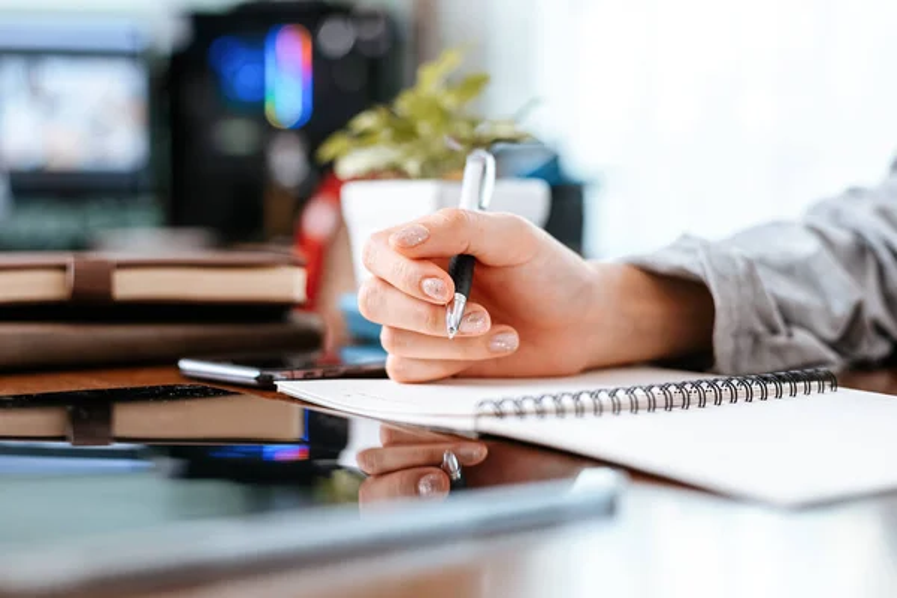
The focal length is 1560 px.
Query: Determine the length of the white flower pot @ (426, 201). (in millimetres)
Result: Around 146 mm.
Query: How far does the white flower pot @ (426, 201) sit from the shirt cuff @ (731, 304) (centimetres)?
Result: Around 22.6 cm.
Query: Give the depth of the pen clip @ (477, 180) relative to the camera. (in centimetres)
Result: Around 93.9 cm.
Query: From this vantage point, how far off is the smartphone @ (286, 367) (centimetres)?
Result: Around 89.5 cm.
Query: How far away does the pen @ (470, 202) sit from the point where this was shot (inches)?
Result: Around 36.7 in.
